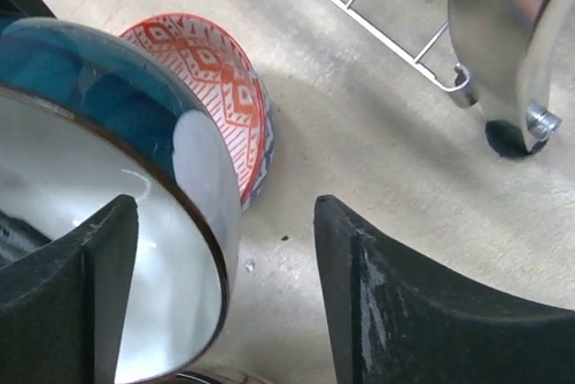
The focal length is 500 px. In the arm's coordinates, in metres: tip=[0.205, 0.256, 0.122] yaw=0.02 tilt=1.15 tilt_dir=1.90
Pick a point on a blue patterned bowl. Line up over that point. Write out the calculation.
Blue patterned bowl: pixel (30, 104)
Going straight down, the gripper lands at: (357, 215)
Offset right in the image ≈ 0.001 m
Offset up in the image ≈ 0.016 m
Image right, in the arm's axes = (cos(yaw), sin(yaw)) = (cos(0.02), sin(0.02)) = (1.000, 0.020)
Image up, in the arm's axes = (-sin(yaw), cos(yaw)) = (-0.020, 1.000)
Move = offset right · image right + offset up · image up = 0.001 · (1.000, 0.020) + 0.016 · (-0.020, 1.000) = (0.001, 0.016) m
Goal = tip + move = (0.205, 0.256) + (0.001, 0.016) = (0.206, 0.272) m
Length of the move = √(0.001² + 0.016²) = 0.016 m
Already lined up (within 0.02 m)? 0.016 < 0.02, so yes
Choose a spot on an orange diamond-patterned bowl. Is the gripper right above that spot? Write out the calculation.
Orange diamond-patterned bowl: pixel (179, 38)
Going straight down, the gripper lands at: (357, 215)
Offset right in the image ≈ -0.073 m
Offset up in the image ≈ 0.090 m
Image right, in the arm's axes = (cos(yaw), sin(yaw)) = (cos(0.02), sin(0.02)) = (1.000, 0.020)
Image up, in the arm's axes = (-sin(yaw), cos(yaw)) = (-0.020, 1.000)
Move = offset right · image right + offset up · image up = -0.073 · (1.000, 0.020) + 0.090 · (-0.020, 1.000) = (-0.075, 0.089) m
Goal = tip + move = (0.205, 0.256) + (-0.075, 0.089) = (0.130, 0.345) m
Length of the move = √((-0.075)² + 0.089²) = 0.116 m
Lined up (within 0.02 m)? 0.116 ≥ 0.02, so no
